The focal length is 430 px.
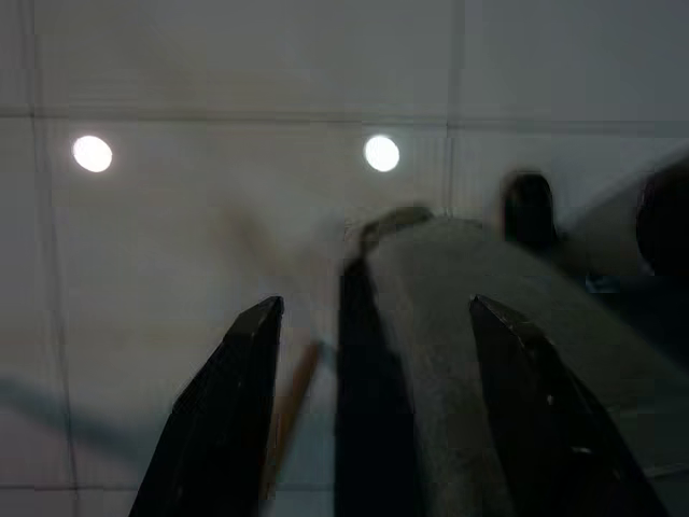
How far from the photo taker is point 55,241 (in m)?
0.640

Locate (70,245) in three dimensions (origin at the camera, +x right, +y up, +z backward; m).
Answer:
(-0.412, 0.022, -0.641)

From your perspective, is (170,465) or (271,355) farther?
(271,355)

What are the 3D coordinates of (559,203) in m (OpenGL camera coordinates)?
(0.310, 0.081, -0.618)

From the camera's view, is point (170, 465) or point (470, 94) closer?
point (170, 465)

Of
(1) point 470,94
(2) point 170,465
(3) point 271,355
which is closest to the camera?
(2) point 170,465

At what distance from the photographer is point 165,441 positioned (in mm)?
72

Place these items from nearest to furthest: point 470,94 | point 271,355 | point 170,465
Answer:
1. point 170,465
2. point 271,355
3. point 470,94

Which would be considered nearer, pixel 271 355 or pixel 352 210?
pixel 271 355

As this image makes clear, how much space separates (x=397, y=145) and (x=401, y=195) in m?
0.071

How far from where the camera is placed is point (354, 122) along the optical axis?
2.006 ft

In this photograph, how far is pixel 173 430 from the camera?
0.073 meters

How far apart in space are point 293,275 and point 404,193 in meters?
0.201

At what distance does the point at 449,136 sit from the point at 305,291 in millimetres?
305

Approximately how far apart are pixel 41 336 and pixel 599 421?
78.9 centimetres

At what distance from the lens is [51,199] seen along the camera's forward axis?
2.068 feet

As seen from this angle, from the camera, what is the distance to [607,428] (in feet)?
0.238

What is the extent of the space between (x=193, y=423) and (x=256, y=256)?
0.574m

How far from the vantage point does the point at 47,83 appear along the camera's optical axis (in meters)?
0.600

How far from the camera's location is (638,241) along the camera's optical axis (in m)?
0.328

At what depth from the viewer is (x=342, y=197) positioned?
0.627 m

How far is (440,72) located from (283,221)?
0.305 meters

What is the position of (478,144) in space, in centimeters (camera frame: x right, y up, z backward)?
(19.1, 16.4, -61.4)
